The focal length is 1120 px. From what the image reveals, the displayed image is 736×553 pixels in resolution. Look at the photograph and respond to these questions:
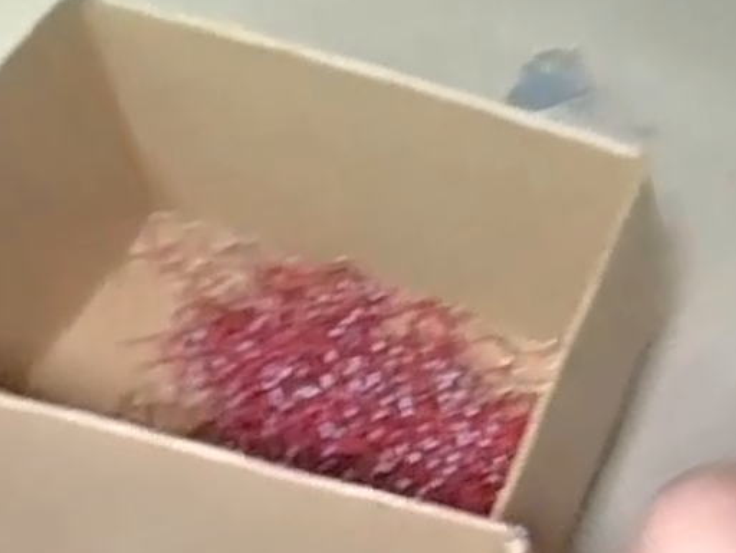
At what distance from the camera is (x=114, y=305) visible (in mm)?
1263

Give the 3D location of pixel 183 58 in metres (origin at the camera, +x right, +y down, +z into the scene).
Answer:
(-0.190, -0.225, 1.172)

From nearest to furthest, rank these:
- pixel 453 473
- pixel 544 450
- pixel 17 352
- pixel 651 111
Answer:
pixel 544 450
pixel 453 473
pixel 17 352
pixel 651 111

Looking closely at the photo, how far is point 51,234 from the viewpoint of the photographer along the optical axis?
3.884 ft

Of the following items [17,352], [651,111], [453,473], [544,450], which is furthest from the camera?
[651,111]

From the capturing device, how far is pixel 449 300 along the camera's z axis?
4.066 feet

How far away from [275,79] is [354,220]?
18.7cm

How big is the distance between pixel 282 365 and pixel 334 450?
134 millimetres

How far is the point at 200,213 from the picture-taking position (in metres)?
1.327

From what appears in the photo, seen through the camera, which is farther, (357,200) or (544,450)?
(357,200)

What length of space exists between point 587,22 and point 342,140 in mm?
483

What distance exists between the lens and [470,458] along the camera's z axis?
42.97 inches

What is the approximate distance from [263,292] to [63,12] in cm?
36.3

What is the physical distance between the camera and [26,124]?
3.604 ft

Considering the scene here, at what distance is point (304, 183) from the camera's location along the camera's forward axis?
1253mm

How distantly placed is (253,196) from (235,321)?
0.152 metres

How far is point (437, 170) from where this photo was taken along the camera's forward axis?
114.6cm

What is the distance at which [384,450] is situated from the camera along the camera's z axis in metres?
1.109

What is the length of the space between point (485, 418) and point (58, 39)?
56.0 centimetres

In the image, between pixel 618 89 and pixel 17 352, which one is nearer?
pixel 17 352

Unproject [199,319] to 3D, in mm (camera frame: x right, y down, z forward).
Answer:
(-187, 48, 1246)

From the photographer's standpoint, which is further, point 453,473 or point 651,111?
point 651,111

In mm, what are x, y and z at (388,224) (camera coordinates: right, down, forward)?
(23, -57, 1243)
